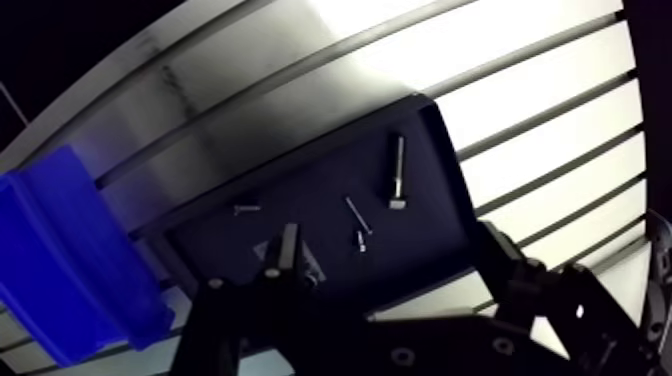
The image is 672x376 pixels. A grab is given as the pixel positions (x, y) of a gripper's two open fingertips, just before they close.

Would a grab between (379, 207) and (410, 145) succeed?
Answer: No

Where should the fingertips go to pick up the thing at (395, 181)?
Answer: [[371, 168], [418, 166]]

